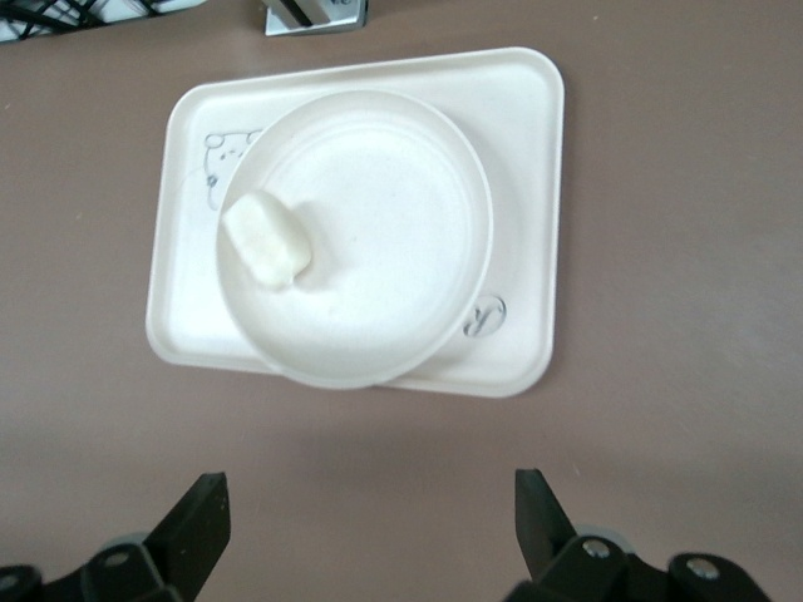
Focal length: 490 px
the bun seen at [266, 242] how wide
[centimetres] 4.2 centimetres wide.
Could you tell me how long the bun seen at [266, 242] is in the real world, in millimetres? 62 millimetres.
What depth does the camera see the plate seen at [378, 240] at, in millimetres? Roughly 327 millimetres.
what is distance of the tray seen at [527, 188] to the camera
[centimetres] The tray seen at [527, 188] sits about 30.0 centimetres away.
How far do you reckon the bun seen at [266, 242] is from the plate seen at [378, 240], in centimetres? Best guess: 7.3 centimetres.
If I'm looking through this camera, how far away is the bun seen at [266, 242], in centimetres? 30.5 centimetres, roughly.
